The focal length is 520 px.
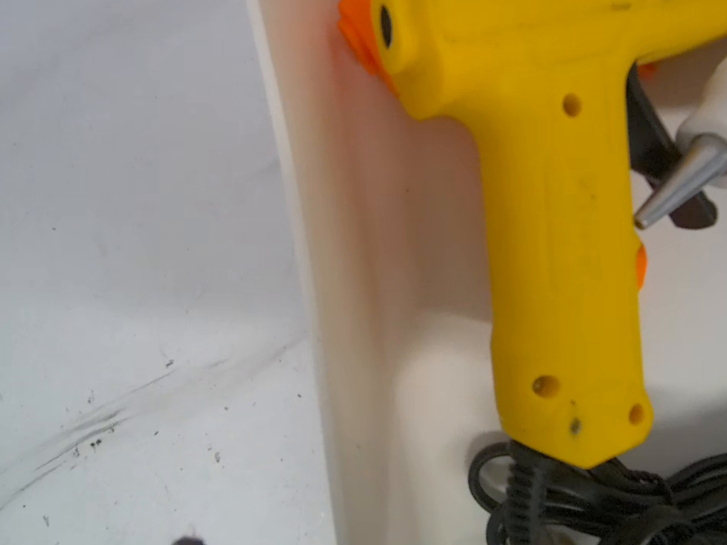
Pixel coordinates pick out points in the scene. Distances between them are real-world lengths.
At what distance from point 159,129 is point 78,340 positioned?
7.5 cm

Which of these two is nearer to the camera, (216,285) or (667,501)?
(667,501)

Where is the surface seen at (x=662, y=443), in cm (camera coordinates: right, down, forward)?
(8.6, 4.6, 15.3)

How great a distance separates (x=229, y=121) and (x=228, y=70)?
1.5 centimetres

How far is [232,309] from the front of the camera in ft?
0.56

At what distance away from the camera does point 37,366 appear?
0.18 meters

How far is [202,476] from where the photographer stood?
0.18m

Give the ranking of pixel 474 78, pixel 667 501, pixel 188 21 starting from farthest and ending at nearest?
1. pixel 188 21
2. pixel 667 501
3. pixel 474 78

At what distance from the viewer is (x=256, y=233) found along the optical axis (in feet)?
0.55

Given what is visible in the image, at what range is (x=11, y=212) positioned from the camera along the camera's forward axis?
0.592 feet

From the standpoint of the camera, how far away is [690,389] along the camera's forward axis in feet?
0.50

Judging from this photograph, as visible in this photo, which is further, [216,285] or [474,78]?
[216,285]

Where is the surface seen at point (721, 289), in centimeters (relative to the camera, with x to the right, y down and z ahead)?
(10.1, 0.4, 14.9)

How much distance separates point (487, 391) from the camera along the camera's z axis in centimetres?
15.7

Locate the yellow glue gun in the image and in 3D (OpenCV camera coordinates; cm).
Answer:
[554,122], at (3.9, -2.9, 10.7)

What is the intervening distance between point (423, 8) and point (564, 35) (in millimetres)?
30

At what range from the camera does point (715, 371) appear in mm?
150

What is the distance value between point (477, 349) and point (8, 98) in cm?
18.0
